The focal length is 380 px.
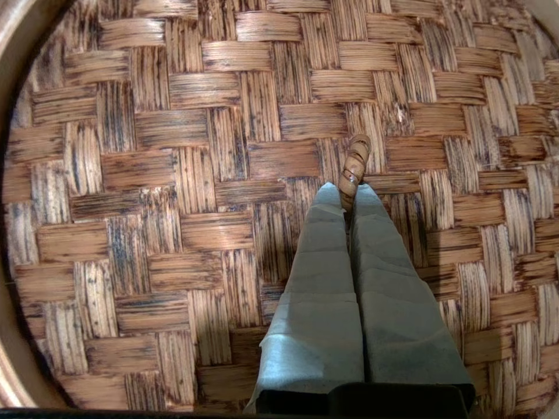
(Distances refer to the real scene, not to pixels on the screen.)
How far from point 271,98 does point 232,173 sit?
0.033 meters

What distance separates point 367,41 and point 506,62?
61 millimetres

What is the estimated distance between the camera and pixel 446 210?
14.9 cm

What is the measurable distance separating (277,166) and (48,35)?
98 millimetres

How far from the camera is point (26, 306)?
0.148 m

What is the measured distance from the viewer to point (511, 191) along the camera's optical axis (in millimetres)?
151

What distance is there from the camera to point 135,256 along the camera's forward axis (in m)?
0.149

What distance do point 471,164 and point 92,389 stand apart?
0.566 feet

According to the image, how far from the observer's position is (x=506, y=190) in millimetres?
151

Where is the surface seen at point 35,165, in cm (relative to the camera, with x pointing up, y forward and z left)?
(1.6, 15.0, 9.1)

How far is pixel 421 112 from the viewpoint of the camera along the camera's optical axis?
0.149m

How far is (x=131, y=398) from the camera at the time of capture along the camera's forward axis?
148 millimetres

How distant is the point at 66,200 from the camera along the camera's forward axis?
0.491 ft

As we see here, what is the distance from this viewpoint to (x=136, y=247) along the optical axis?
149 millimetres

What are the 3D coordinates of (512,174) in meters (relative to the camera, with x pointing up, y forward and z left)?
(0.015, 0.151, -0.097)

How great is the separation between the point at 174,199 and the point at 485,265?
0.418 feet

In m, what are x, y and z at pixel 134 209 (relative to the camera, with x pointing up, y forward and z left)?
(0.000, 0.149, 0.055)
